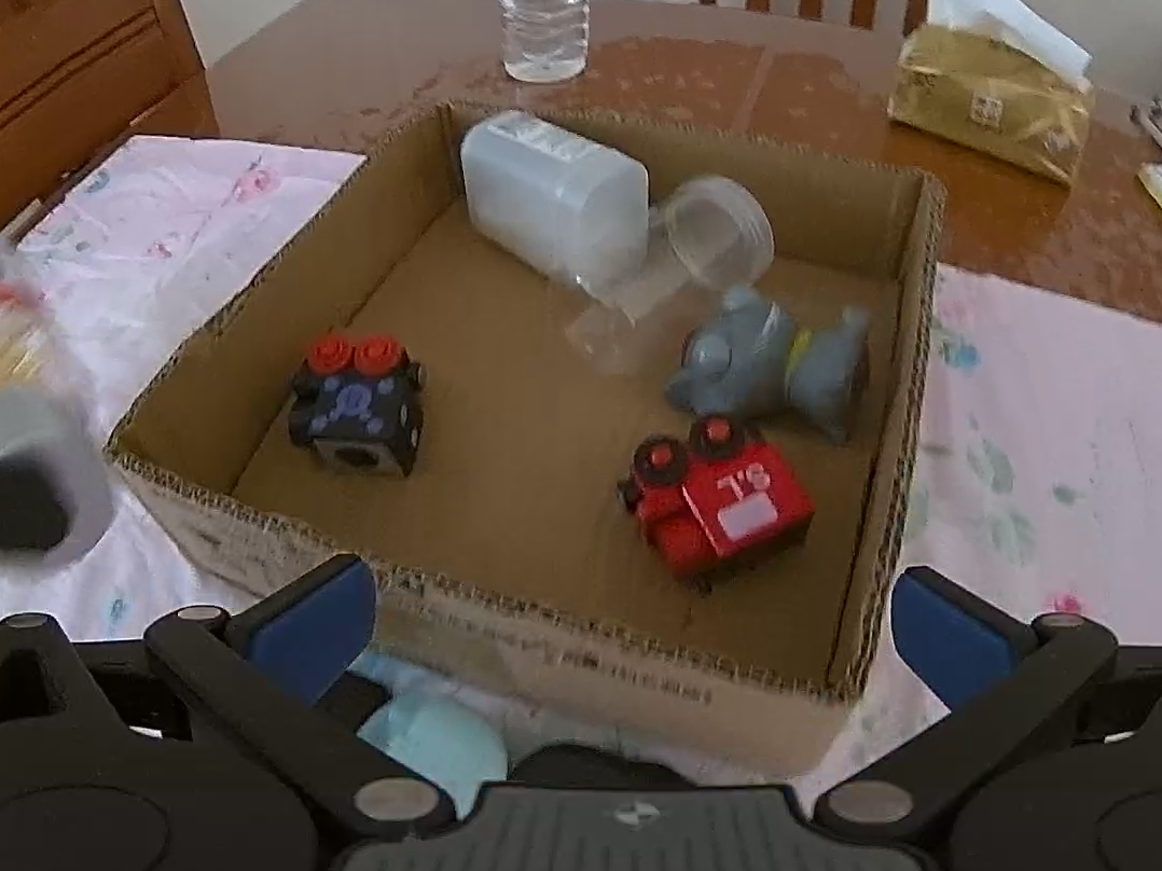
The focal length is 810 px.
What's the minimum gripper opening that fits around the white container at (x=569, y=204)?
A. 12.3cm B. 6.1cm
B
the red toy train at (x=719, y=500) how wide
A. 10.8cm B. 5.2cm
B
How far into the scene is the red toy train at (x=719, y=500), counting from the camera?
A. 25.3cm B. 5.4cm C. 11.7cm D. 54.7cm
A
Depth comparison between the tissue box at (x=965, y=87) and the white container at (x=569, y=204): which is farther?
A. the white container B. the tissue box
B
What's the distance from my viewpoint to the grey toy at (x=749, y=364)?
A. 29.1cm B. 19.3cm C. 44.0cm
A
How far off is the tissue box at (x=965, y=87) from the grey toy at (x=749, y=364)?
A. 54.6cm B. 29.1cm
B
